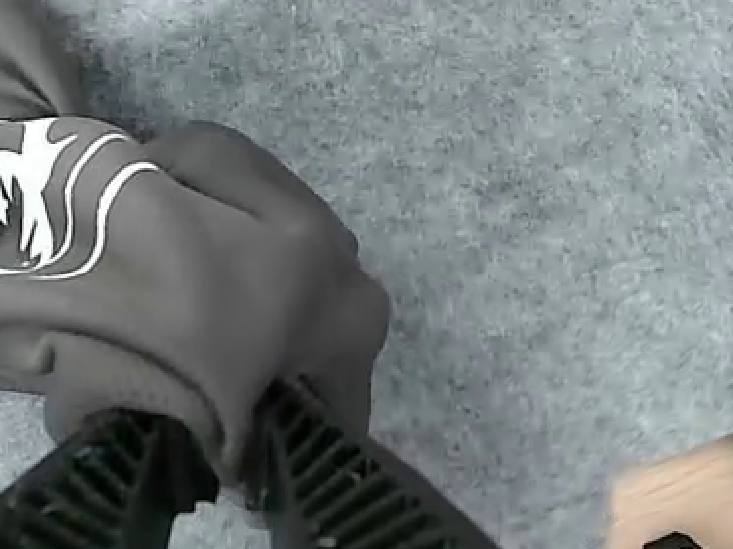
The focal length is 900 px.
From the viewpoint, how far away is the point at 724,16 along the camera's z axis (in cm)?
34.5

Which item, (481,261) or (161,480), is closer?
(161,480)

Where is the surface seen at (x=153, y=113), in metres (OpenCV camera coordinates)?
(-0.075, -0.057, 0.308)

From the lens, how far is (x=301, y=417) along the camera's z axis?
0.122 meters

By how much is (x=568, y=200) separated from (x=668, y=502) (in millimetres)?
108

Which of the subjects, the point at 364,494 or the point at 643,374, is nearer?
the point at 364,494

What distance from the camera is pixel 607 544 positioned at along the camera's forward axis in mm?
316

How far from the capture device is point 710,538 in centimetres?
32.2

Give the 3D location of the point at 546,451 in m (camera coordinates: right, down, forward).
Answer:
(0.060, 0.060, 0.315)

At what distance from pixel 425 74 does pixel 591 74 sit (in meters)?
0.060

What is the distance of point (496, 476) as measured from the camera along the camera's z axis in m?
0.311

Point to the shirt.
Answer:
(46, 237)

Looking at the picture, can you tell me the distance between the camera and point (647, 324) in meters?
0.321

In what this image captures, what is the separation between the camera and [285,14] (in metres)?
0.320

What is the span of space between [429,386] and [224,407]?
0.192m

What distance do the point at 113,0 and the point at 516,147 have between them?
0.503 feet

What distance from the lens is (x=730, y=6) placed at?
345mm
